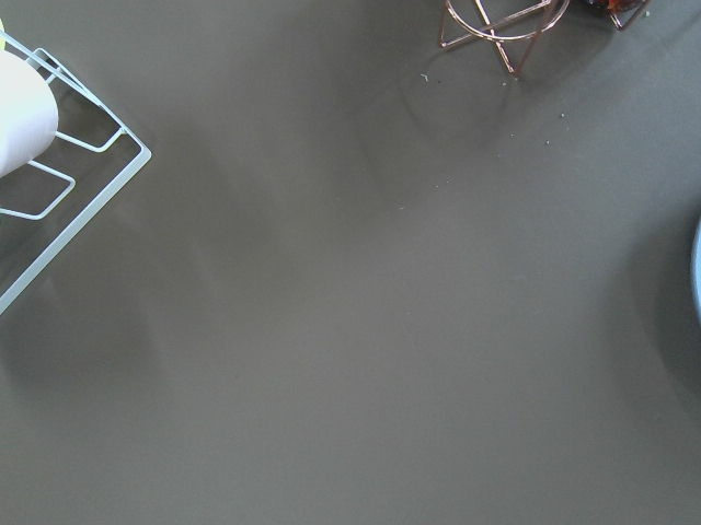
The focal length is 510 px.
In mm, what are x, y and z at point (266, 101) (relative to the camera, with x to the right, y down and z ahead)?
(-67, -131, 405)

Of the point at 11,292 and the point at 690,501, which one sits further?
the point at 11,292

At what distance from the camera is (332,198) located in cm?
39.3

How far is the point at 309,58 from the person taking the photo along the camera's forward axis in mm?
405

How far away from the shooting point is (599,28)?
0.391m

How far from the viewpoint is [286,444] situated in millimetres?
378

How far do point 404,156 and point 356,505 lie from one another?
0.861ft

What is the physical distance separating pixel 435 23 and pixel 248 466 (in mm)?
370

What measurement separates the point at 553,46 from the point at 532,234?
0.487 ft

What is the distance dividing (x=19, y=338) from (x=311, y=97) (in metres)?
0.300

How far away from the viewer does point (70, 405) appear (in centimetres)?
39.3

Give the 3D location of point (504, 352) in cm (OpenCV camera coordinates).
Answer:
(11.2, 6.4, 37.3)

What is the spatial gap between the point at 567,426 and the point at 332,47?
337 millimetres

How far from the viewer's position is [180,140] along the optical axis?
0.407 metres

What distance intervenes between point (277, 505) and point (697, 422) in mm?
306

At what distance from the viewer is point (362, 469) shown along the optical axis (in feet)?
1.221

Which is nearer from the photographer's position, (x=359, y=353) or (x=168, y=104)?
(x=359, y=353)

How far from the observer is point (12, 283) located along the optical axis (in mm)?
407

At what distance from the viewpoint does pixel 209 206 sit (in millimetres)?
400

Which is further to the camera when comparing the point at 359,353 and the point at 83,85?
the point at 83,85

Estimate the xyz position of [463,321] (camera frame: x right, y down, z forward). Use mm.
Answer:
(83, 41, 377)
